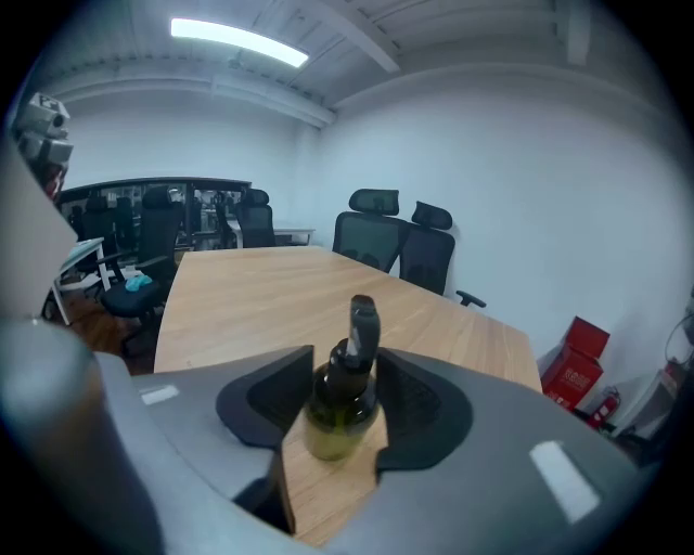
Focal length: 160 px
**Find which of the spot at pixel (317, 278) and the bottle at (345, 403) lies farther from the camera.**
spot at pixel (317, 278)

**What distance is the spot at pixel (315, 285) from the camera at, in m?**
0.467

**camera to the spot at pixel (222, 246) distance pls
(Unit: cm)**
143.7

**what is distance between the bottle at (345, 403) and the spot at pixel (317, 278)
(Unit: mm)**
453

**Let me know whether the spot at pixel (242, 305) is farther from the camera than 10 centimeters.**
yes

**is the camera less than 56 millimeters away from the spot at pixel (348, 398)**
no

